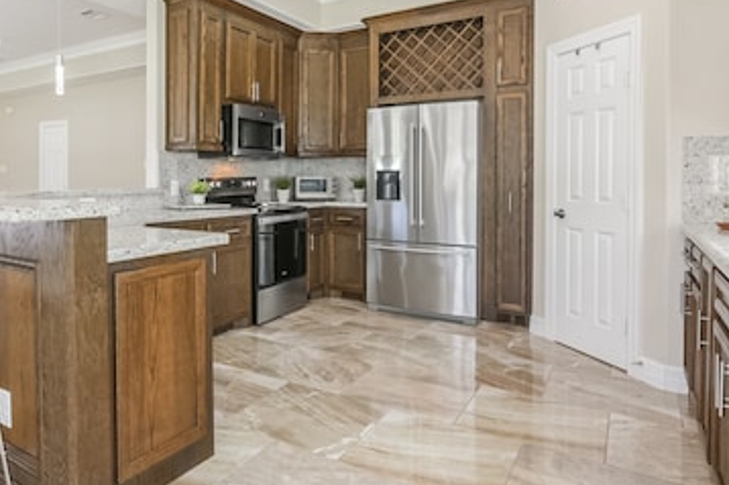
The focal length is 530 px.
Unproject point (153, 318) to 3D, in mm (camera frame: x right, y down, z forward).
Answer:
(-799, 285, 1926)

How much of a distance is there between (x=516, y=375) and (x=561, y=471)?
1.03m

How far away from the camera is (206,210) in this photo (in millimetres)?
3856

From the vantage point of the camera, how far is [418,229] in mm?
4616

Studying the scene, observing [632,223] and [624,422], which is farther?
[632,223]

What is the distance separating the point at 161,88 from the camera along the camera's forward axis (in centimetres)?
395

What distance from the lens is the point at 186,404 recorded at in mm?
2137

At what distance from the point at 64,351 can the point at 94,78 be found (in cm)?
668

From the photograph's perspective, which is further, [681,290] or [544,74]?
[544,74]

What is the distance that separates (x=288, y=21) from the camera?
4.74m

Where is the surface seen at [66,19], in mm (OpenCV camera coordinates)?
(-3458, -2585, 5386)

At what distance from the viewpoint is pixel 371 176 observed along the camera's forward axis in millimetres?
4703

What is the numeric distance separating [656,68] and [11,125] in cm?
919

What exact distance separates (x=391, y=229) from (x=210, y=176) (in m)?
1.67

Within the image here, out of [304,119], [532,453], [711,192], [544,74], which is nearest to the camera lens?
[532,453]

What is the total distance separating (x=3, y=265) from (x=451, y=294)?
347 centimetres

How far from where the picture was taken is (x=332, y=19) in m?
5.07

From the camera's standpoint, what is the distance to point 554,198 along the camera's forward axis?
13.3 feet

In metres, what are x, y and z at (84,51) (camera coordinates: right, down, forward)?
(-3.96, -2.69, 6.67)

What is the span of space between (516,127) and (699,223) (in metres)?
1.51

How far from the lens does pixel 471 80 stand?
464cm

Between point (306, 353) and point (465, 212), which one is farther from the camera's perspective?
point (465, 212)

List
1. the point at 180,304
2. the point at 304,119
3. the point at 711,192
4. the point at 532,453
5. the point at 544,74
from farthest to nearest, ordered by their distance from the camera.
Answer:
the point at 304,119, the point at 544,74, the point at 711,192, the point at 532,453, the point at 180,304
